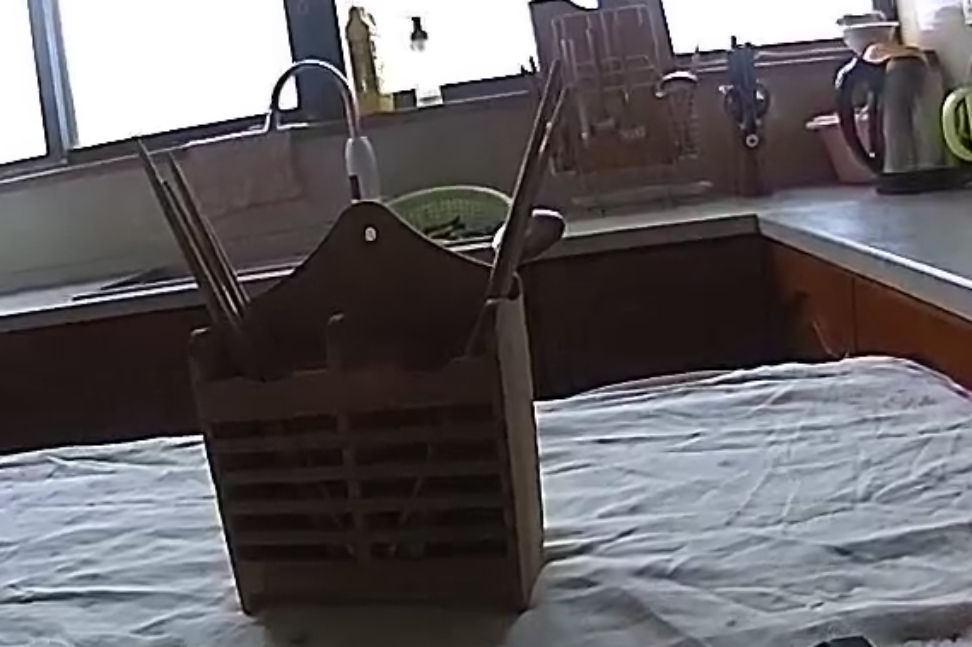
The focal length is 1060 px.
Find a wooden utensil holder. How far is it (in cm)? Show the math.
Location: (363, 483)
Edges: (216, 489), (536, 448)
Apparent span = sqrt((536 - 216)**2 + (489 - 448)**2) = 323 px
Real span ~ 15.1 cm
Distance from the camera = focal length * real span / apparent span = 1060 * 15.1 / 323 = 49.6 cm
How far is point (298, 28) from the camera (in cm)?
234.2
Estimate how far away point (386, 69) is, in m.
2.17
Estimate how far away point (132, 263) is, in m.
2.30
